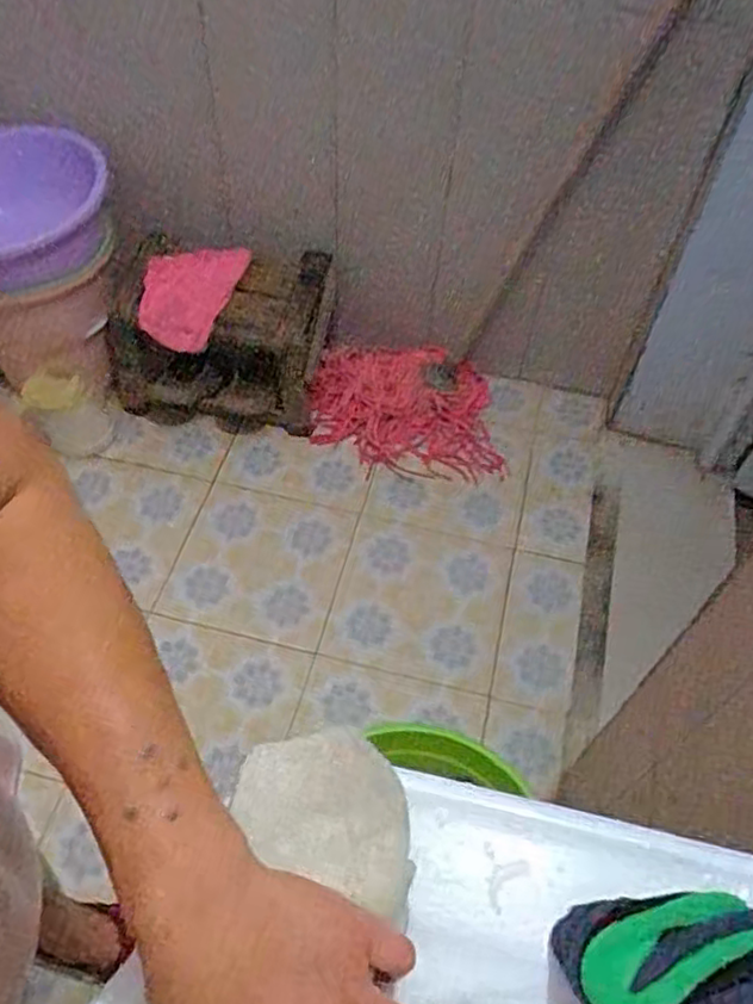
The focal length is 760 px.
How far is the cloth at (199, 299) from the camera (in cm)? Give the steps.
Endpoints: (145, 270), (247, 270)
True size ≈ 19.0 cm
Size in pixels = 247 - 145 = 102 px
Depth = focal length * true size / size in pixels = 760 * 19.0 / 102 = 141.6 cm
